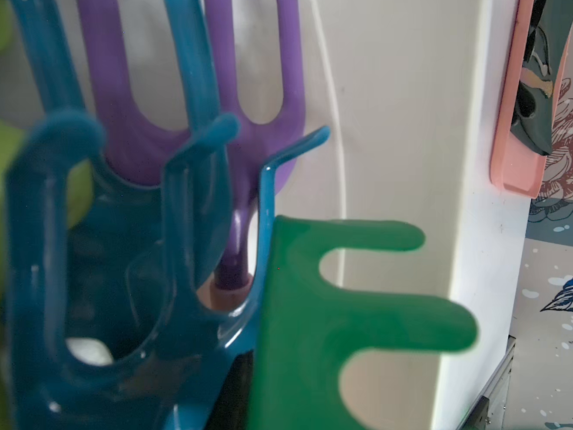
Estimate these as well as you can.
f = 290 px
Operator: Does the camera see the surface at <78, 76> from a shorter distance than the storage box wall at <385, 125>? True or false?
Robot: true
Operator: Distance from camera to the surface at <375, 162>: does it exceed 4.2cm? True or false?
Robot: true
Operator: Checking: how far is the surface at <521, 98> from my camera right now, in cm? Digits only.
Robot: 34.8
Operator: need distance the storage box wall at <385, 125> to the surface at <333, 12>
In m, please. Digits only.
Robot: 0.044
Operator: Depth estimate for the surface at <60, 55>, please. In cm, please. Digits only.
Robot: 6.2
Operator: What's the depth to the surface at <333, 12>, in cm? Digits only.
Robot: 10.3
